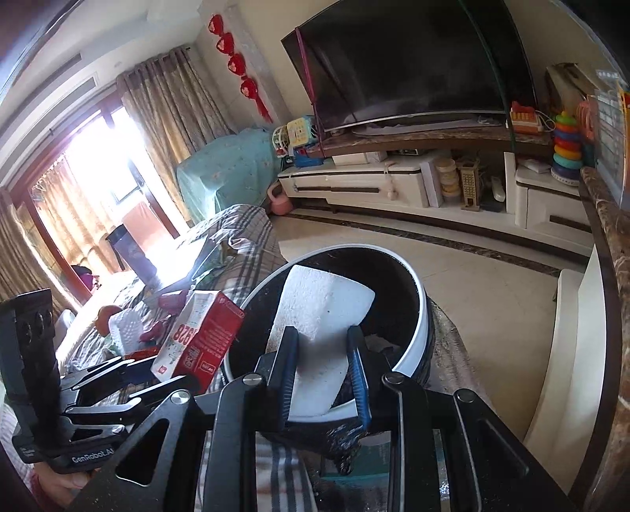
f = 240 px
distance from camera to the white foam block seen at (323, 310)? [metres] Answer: It's roughly 0.110 m from the lens.
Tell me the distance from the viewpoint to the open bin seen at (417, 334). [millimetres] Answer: Somewhere near 154 mm.
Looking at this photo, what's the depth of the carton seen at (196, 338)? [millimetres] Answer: Depth: 148 mm.
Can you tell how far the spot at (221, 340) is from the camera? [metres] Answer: Looks like 0.163 m.
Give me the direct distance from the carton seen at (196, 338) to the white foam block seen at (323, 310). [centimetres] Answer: I'd say 10.0 cm.
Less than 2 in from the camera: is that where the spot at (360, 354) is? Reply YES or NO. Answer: NO.
